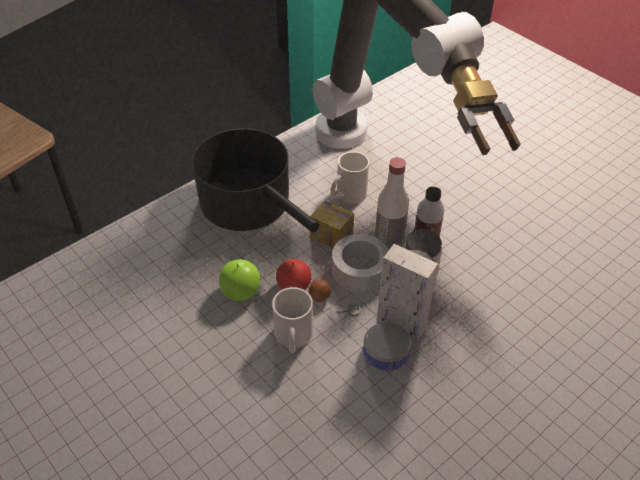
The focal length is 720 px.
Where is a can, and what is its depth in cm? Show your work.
Position in the image: (387, 346)
Endpoints: (363, 347), (410, 347)
Apparent span = 410 - 363 = 47 px
Physical span ~ 8.3 cm
Distance = focal length * physical span / apparent span = 720 * 8.3 / 47 = 127.1 cm
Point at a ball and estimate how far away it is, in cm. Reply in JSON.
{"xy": [319, 290], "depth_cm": 135.2}
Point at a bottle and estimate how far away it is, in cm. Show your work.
Position in the image: (393, 206)
Endpoints: (378, 202), (408, 204)
Apparent span = sqrt((408 - 378)**2 + (204 - 202)**2) = 30 px
Physical span ~ 5.6 cm
Distance = focal length * physical span / apparent span = 720 * 5.6 / 30 = 134.4 cm
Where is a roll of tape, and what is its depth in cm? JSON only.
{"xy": [358, 249], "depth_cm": 144.6}
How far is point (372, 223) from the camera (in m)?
1.525
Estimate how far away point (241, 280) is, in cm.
133.3
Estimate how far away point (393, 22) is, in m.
2.994
